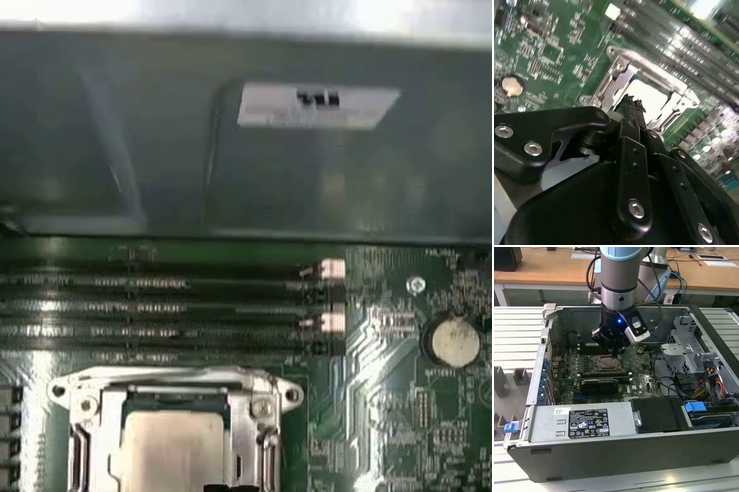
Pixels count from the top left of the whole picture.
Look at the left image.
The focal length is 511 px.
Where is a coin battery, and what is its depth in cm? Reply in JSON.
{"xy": [453, 339], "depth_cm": 20.5}
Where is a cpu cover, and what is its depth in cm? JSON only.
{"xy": [176, 382], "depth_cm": 20.2}
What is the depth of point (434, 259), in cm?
21.3
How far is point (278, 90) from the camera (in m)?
0.095
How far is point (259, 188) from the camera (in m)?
0.153
